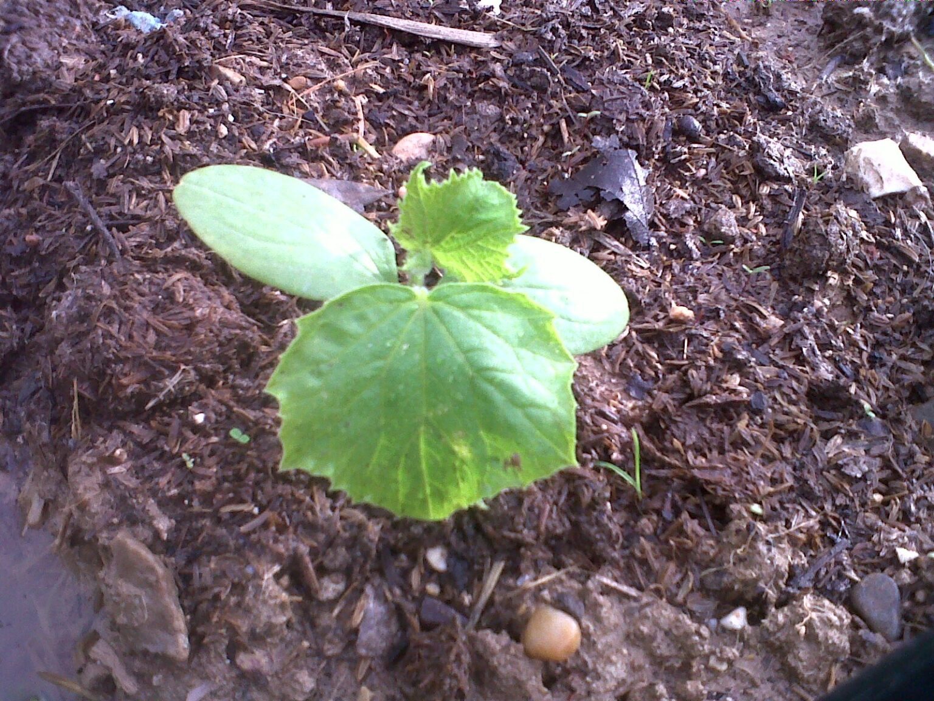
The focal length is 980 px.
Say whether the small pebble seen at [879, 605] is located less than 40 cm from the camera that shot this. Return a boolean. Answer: true
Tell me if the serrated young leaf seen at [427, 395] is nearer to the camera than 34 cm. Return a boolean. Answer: true
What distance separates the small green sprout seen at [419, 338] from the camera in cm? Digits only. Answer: 17.4
